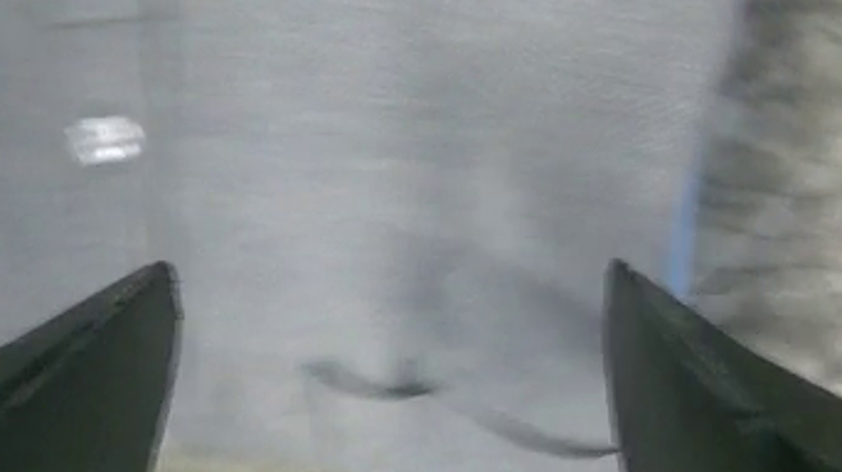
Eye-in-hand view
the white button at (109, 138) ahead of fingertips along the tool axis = 3.2 in.
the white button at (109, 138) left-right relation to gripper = Left.
